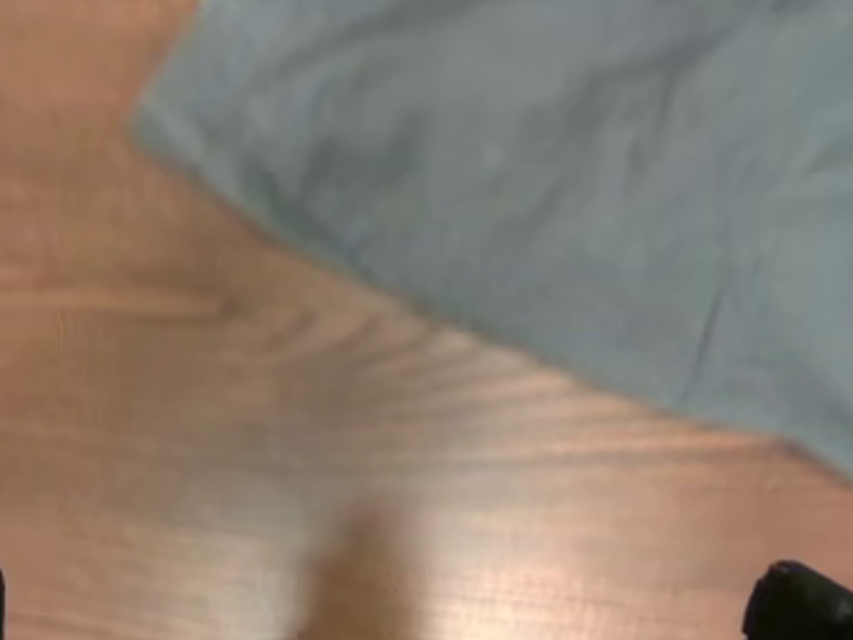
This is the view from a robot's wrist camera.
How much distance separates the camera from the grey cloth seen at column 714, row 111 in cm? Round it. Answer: Approximately 39 centimetres.
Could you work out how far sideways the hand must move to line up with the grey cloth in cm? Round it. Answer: 16 centimetres right.
